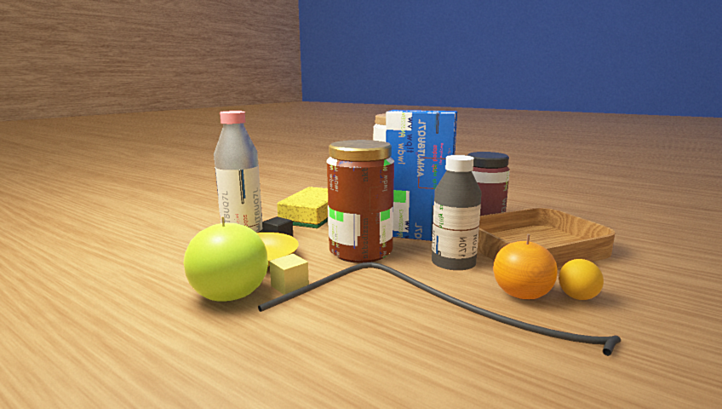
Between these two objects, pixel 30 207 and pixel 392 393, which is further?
pixel 30 207

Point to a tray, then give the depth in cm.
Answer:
(546, 234), 60.1 cm

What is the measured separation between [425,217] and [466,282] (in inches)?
5.21

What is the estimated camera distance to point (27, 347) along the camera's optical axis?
36.0 centimetres

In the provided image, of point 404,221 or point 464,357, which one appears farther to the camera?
point 404,221

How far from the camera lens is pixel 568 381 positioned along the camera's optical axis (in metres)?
0.317

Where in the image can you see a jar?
(360, 200)

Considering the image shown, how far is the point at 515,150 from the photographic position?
4.278 ft

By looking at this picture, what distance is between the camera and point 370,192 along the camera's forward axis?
491mm

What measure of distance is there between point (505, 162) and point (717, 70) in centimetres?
239.7

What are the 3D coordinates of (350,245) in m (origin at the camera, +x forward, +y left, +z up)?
(0.509, 0.012, -0.048)

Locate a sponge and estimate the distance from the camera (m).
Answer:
[306,208], 0.634 m

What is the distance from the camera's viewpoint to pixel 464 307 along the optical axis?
41.3 cm

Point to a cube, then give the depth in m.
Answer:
(289, 273), 0.440 m

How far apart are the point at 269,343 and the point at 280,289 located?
90 mm

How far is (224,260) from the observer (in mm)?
396

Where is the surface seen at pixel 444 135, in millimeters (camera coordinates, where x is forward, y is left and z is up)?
(544, -105, 87)

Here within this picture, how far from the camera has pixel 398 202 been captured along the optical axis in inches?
23.07

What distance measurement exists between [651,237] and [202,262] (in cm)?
58.0

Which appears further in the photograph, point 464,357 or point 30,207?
point 30,207

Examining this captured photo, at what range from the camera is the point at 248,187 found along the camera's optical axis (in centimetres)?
55.8
